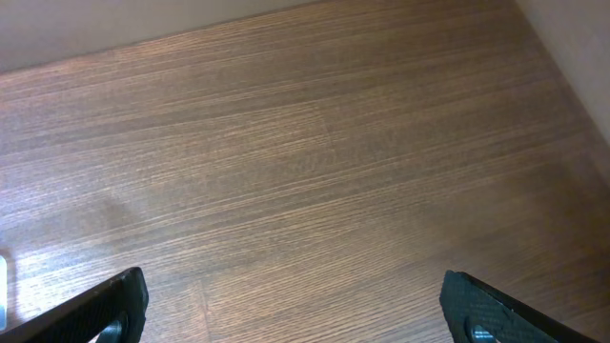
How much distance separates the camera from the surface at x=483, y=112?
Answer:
~14.6 in
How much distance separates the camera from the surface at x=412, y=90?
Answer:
~14.7 in
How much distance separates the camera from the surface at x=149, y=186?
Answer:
~12.6 in
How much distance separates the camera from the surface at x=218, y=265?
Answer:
~11.8 in
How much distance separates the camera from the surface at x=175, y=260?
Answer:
~11.8 in
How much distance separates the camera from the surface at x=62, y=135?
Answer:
~13.0 in
